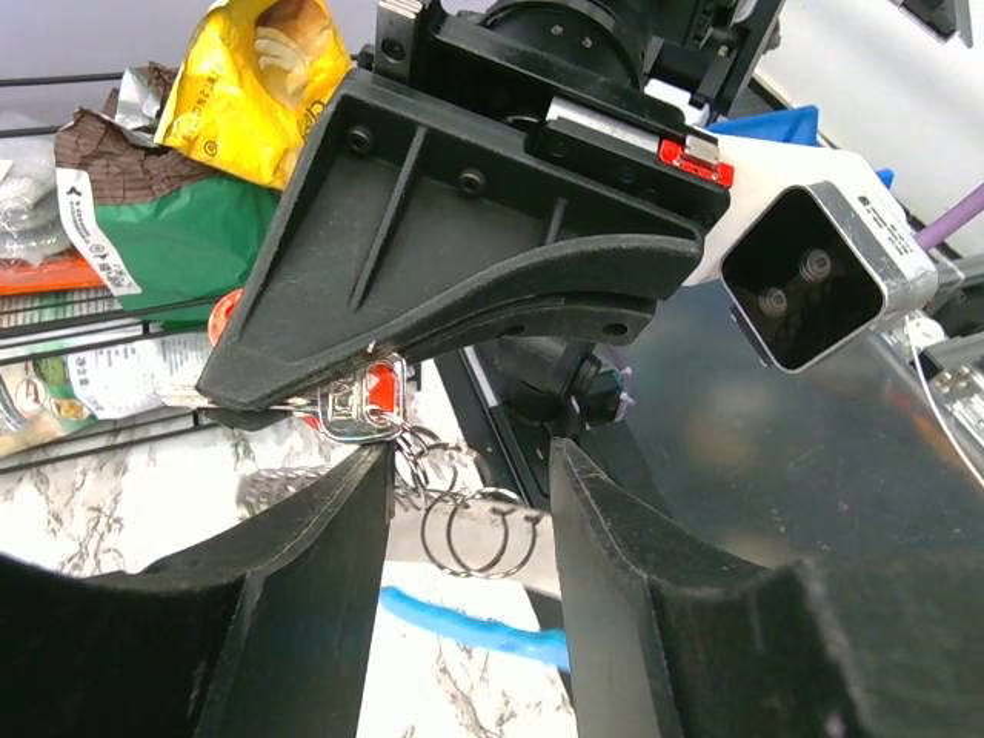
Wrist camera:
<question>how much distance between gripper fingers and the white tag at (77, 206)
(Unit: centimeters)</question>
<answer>34.8cm</answer>
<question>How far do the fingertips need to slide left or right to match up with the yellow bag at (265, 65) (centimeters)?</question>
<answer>14.9cm to the left</answer>
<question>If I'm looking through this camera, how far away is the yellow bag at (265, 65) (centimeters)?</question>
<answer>40.2cm</answer>
